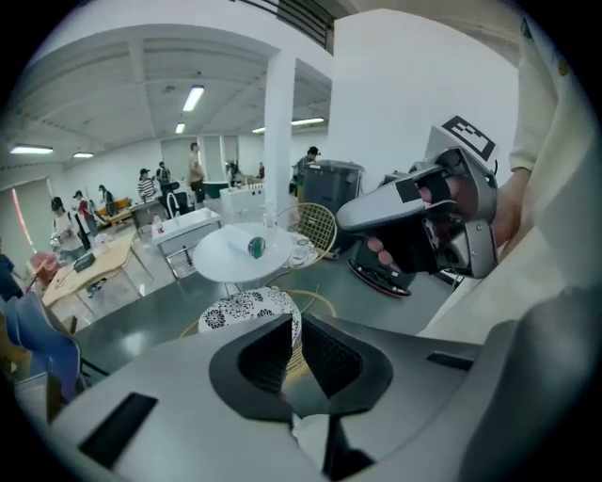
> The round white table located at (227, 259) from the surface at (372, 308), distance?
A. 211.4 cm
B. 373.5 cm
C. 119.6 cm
C
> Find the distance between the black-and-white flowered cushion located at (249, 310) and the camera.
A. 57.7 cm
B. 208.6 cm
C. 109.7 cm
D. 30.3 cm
A
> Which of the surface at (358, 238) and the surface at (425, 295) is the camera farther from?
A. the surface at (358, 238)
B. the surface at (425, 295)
A
